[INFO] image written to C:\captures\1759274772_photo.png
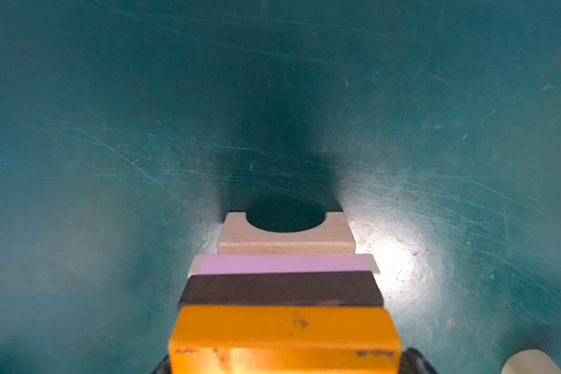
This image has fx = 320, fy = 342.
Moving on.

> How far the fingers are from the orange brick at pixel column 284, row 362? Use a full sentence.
The fingertips are 14 mm from the orange brick at pixel column 284, row 362.
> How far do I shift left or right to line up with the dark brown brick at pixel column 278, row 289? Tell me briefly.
About 2 mm left.
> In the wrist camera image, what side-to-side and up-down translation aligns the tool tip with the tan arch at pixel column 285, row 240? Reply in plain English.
0 mm left and 5 mm up to line up with the tan arch at pixel column 285, row 240.
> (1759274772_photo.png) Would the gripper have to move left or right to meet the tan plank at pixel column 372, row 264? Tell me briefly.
Confirmed: right.
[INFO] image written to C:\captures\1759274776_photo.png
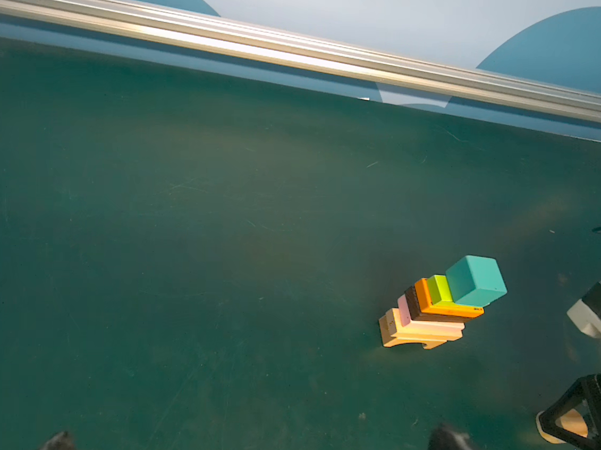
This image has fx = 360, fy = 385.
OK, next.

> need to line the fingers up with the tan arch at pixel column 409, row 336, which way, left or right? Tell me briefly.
Right, no doubt.
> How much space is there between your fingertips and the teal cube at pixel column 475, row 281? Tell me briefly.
My estimate: 275 mm.
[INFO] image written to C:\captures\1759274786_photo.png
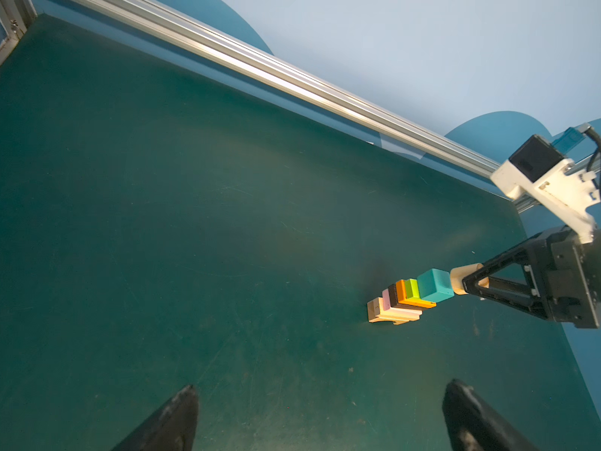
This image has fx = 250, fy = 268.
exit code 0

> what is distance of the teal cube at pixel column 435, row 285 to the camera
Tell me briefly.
312 mm, roughly.
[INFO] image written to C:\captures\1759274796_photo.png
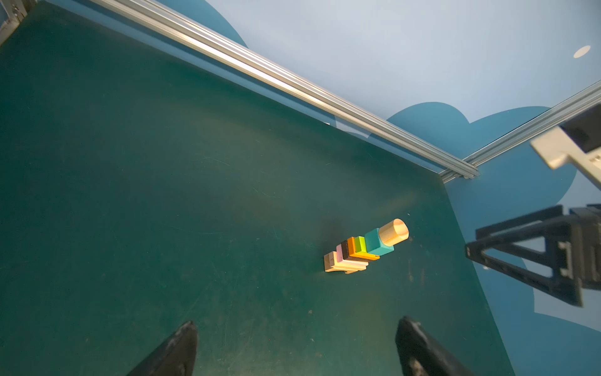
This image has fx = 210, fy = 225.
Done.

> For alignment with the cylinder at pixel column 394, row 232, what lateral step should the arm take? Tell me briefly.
Close to 142 mm right.
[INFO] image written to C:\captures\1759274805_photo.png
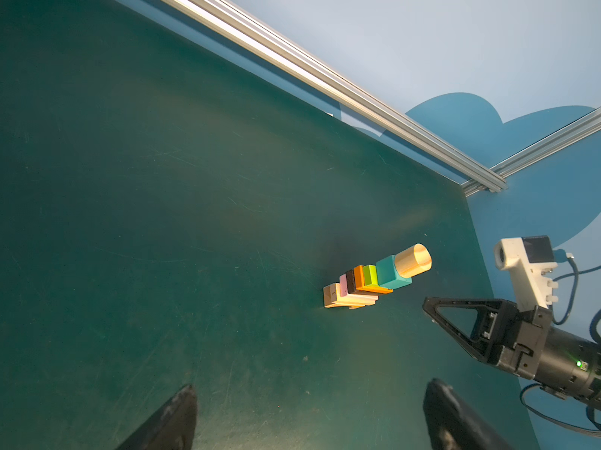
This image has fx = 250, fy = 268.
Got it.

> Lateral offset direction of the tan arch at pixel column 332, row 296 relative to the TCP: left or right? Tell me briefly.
Right.
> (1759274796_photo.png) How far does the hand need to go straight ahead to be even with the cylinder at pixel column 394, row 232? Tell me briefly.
The cylinder at pixel column 394, row 232 is 189 mm ahead.
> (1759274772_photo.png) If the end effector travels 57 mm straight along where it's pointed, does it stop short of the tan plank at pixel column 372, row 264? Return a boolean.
False
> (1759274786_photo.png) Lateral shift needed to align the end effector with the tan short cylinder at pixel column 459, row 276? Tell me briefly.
My estimate is 158 mm right.
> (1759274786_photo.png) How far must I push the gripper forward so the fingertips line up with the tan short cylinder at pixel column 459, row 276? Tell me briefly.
Something like 176 mm.
